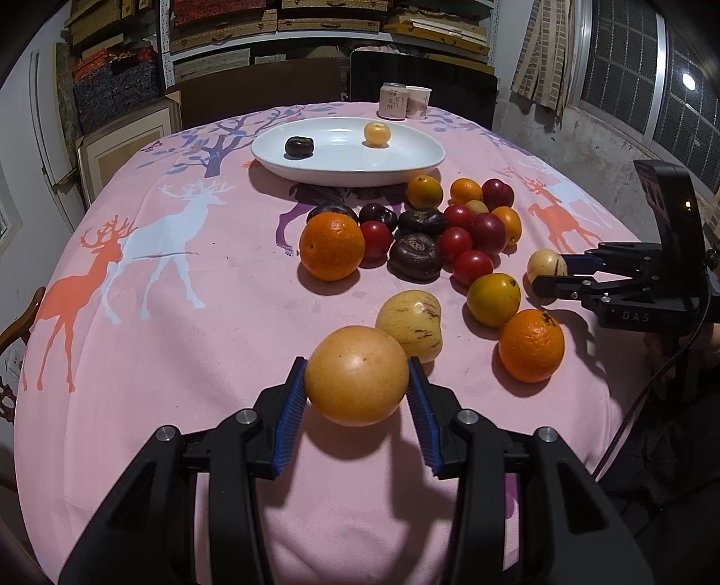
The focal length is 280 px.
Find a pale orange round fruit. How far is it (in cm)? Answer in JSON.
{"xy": [357, 376], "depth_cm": 9.8}
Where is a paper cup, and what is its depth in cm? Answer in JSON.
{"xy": [417, 101], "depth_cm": 53.5}
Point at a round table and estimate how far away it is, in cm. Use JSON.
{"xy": [158, 338], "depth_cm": 15.2}
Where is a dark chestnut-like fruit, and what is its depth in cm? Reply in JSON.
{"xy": [298, 146], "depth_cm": 32.2}
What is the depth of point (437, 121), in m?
0.563
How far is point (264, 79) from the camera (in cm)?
99.8
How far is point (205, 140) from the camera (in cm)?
43.0
